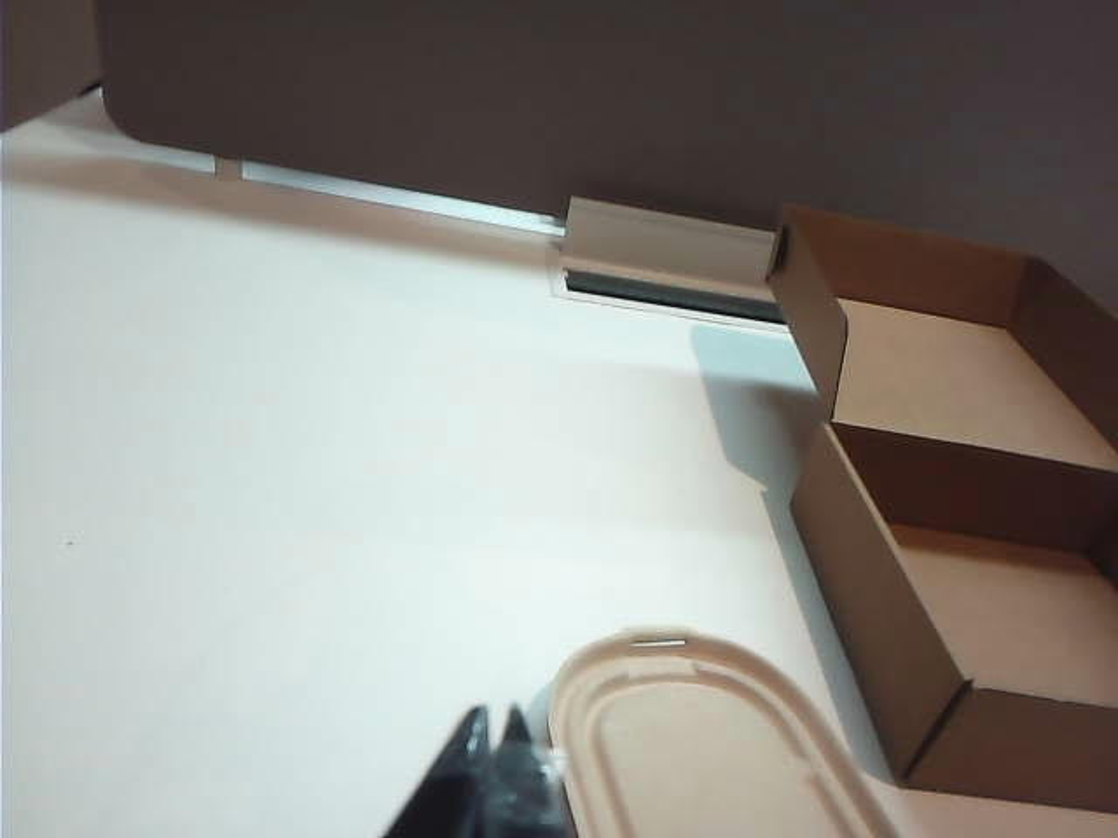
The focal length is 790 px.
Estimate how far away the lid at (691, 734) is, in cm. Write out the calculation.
True size ≈ 11.7 cm
Endpoints: (552, 734), (830, 734)
Apparent size = 830 - 552 = 278 px
Depth = focal length · true size / apparent size = 790 · 11.7 / 278 = 33.2 cm
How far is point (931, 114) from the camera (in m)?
0.736
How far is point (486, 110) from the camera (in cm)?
73.1
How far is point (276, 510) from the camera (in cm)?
38.5
